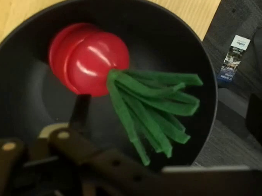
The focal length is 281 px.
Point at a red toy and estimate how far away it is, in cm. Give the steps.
Pixel: (98, 61)
Opposite edges: (65, 85), (107, 32)
Apparent span = √((107 − 65)² + (85 − 32)²) = 68 px
Physical span ≈ 4.7 cm
Depth = focal length × physical span ÷ apparent span = 281 × 4.7 ÷ 68 = 19.4 cm
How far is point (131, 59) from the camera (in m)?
0.248
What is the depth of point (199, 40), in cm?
19.9
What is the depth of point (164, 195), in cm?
7.3
